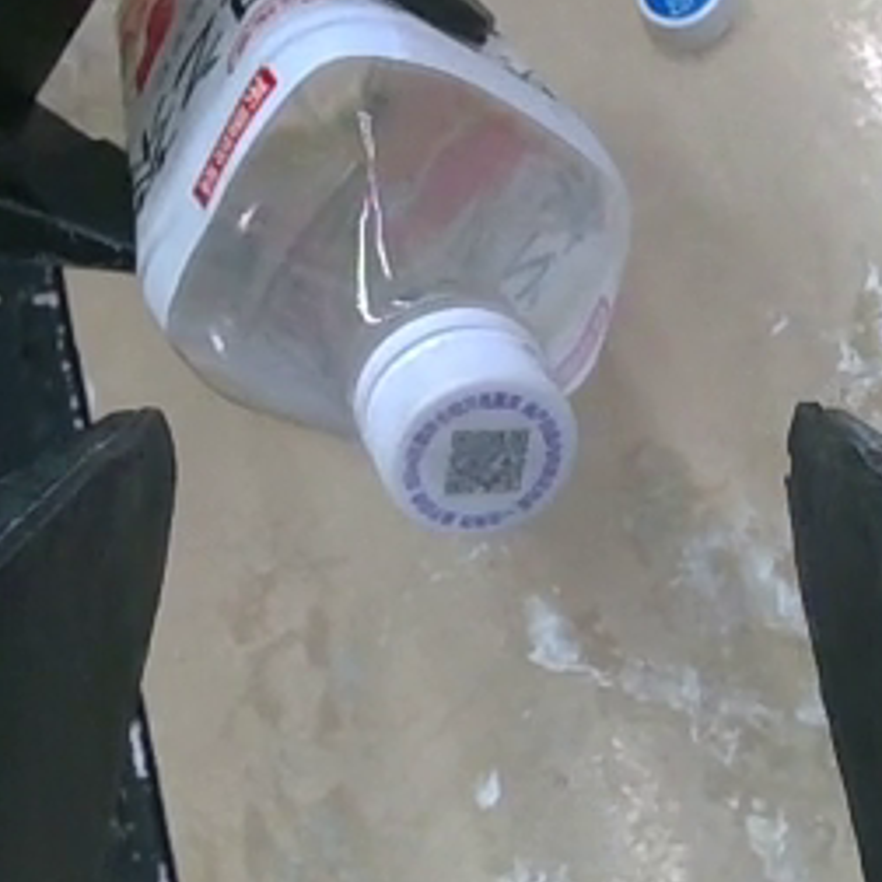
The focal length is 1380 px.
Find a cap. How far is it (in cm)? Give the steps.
Location: (463, 411)
Edges: (414, 318), (515, 522)
Size in pixels = √((515 - 414)² + (522 - 318)²) = 228 px
Physical size ≈ 3.3 cm
Distance = focal length × physical size / size in pixels = 1380 × 3.3 / 228 = 20.0 cm
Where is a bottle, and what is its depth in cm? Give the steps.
Location: (383, 232)
Edges: (255, 407), (453, 41)
Size in pixels = √((453 - 255)² + (407 - 41)²) = 416 px
Physical size ≈ 7.1 cm
Distance = focal length × physical size / size in pixels = 1380 × 7.1 / 416 = 23.6 cm
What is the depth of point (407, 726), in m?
0.42
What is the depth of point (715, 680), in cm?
38.9
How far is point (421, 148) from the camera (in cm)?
22.5
